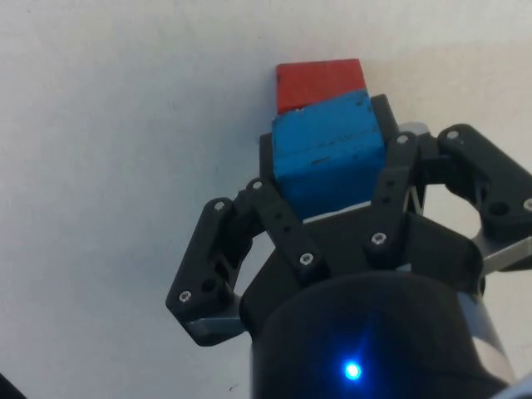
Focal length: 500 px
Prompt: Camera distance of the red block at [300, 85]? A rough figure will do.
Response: 11 inches

